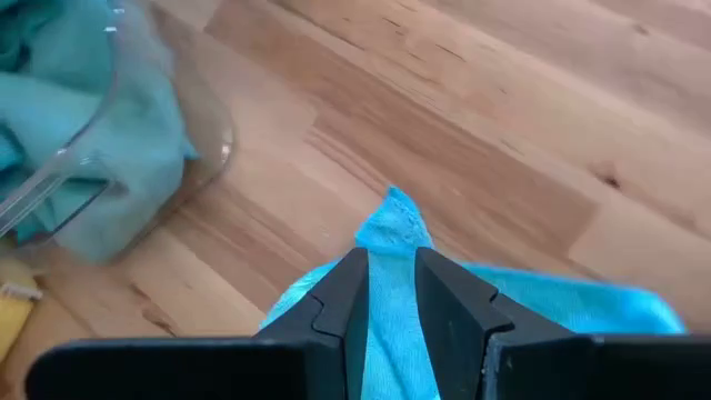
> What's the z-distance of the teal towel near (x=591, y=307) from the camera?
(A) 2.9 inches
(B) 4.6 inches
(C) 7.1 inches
C
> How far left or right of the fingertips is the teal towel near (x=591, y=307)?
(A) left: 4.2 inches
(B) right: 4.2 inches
B
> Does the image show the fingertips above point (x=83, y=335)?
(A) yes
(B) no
A
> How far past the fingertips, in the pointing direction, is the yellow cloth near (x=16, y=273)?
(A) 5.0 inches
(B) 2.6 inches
A
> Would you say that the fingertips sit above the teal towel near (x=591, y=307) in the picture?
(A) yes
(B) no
A
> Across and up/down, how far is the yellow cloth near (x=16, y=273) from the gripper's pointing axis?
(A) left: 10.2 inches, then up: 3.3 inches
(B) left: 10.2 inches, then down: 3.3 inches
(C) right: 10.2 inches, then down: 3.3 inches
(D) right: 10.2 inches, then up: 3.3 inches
B
